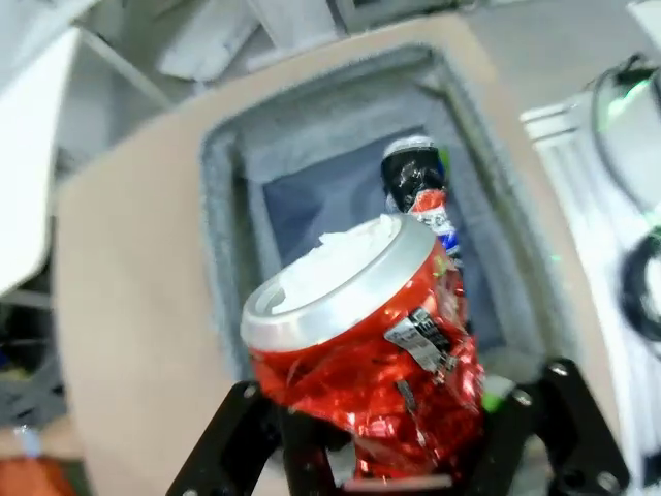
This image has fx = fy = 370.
Q1. From the camera, how far is the spot at pixel [502, 409]?
A1. 0.092 meters

Q2. From the camera, how far is the spot at pixel [567, 90]?
A2. 1.048 meters

Q3. From the camera, how far is the spot at pixel [583, 392]?
A3. 0.089 meters

Q4. From the camera, how far is the spot at pixel [539, 312]?
A4. 0.250 meters

